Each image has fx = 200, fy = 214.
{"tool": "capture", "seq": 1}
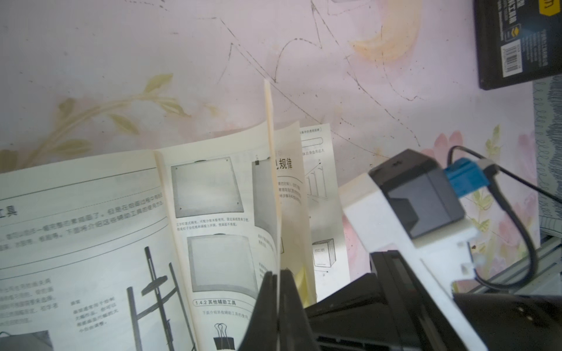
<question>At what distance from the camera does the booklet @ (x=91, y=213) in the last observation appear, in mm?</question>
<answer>138</answer>
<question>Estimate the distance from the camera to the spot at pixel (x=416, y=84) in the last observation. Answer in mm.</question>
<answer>273</answer>
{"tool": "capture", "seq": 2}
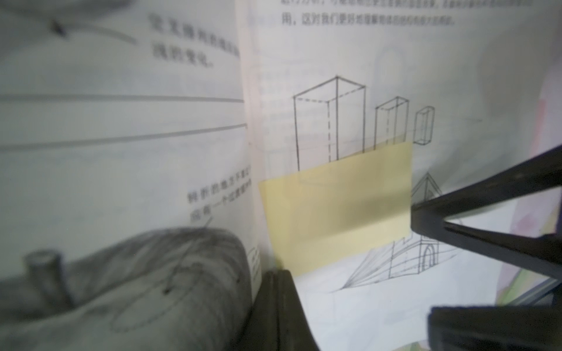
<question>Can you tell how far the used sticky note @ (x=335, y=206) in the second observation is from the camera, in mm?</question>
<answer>98</answer>
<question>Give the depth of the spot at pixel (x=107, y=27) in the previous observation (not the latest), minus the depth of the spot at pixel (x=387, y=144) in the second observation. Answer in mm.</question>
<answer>75</answer>
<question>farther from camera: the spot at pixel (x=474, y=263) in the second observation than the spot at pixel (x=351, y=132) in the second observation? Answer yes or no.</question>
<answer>Yes.</answer>
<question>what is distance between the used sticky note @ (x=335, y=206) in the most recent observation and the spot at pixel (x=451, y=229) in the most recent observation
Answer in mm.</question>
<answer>71</answer>
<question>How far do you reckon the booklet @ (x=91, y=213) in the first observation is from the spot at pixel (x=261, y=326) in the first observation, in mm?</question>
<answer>147</answer>
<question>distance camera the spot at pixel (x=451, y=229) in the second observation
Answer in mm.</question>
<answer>110</answer>
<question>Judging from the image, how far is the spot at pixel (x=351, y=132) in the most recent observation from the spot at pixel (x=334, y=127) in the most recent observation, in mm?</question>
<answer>9</answer>
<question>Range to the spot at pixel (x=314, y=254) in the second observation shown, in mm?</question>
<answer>104</answer>
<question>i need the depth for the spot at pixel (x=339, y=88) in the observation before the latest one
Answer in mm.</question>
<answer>238</answer>
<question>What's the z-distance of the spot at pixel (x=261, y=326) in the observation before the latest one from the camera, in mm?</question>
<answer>64</answer>
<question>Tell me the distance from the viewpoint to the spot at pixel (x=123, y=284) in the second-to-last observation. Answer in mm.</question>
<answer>145</answer>
